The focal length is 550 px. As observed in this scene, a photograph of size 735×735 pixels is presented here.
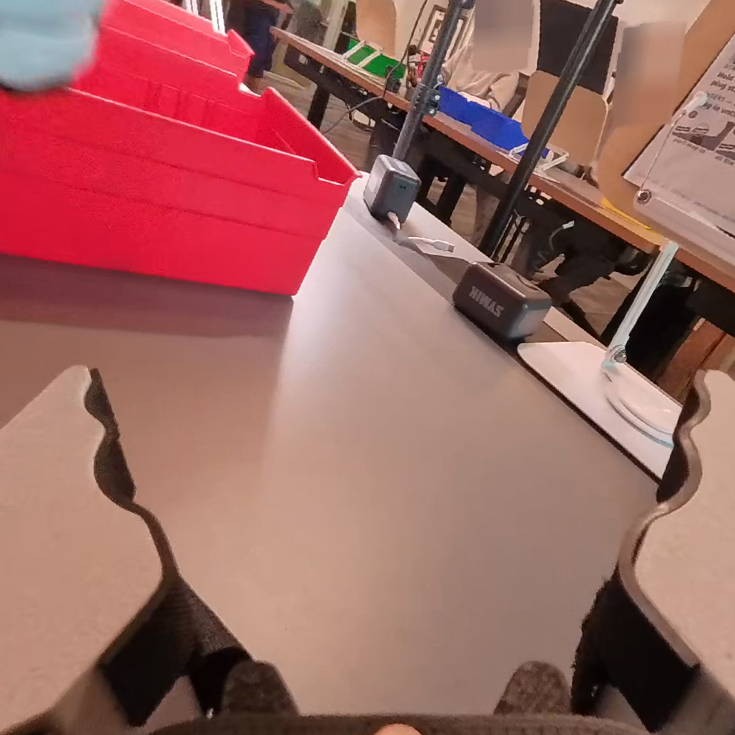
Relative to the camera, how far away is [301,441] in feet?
0.95

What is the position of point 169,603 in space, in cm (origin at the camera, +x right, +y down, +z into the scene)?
(-2.5, 3.0, 7.0)

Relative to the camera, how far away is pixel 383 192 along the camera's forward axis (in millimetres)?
663

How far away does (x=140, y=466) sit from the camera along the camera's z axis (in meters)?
0.24

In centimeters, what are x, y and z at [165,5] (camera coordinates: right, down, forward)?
(-30.6, -55.2, 87.6)

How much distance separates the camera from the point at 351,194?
0.73m

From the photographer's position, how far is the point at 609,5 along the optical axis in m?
1.38

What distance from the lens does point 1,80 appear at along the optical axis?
17.5cm

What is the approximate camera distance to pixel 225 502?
237 millimetres

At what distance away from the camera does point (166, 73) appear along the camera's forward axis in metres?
0.47

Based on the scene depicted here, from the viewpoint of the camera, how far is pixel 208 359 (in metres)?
0.32
